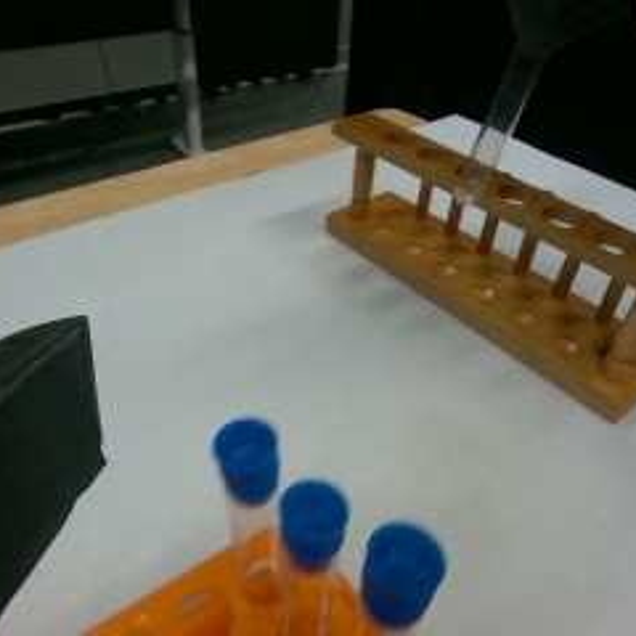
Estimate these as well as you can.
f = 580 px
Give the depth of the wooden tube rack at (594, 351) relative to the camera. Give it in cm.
Around 32.9 centimetres.
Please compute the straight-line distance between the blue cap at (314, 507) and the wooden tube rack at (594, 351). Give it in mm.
Around 254 millimetres.
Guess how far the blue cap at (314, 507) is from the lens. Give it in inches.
5.2 inches.
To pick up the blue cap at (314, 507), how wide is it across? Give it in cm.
About 1.4 centimetres across.
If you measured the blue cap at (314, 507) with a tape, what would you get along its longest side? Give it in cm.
Best guess, 2.1 centimetres.
